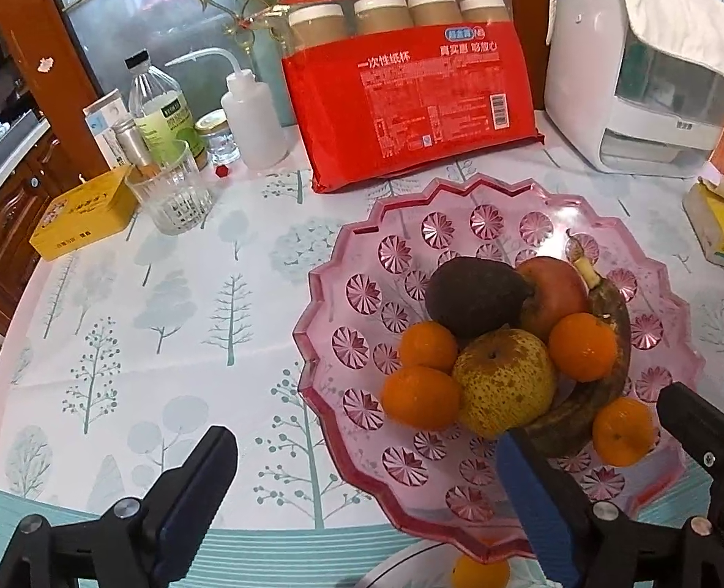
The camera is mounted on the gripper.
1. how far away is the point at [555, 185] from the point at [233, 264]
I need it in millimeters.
around 364 millimeters
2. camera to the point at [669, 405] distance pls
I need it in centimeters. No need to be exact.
around 10 centimeters
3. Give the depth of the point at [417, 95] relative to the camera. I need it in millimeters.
around 342 millimeters
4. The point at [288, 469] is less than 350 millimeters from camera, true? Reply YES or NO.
YES
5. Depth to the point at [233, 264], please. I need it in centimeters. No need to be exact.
around 36 centimeters
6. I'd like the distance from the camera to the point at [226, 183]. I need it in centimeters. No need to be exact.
around 45 centimeters
